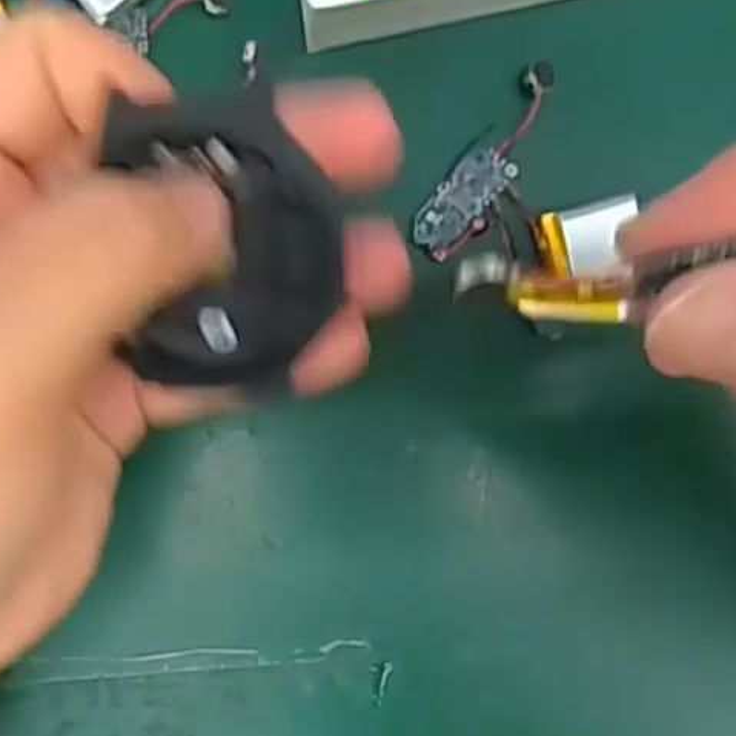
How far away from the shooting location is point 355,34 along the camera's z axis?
0.789 feet

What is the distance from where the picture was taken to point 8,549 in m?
0.14

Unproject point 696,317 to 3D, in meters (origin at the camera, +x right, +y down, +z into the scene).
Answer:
(0.041, -0.005, 0.132)

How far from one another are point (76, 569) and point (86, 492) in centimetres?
1.6

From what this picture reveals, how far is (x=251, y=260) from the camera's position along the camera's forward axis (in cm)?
16.3

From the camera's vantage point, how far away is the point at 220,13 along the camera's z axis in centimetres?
23.7

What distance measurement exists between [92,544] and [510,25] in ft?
0.52

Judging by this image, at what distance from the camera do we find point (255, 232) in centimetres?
15.9

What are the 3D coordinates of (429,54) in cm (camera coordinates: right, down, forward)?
(1.2, -7.3, 24.3)

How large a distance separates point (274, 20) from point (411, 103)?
0.04 meters

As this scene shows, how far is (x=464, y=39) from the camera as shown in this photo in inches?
9.62

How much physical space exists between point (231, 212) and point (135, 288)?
0.093ft

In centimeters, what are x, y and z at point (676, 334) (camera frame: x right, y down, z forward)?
(4.0, -0.3, 13.4)

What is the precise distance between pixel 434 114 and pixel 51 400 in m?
0.14

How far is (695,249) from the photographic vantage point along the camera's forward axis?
13.2cm

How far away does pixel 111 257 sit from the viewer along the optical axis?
0.425 feet

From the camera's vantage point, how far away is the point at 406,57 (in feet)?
0.80
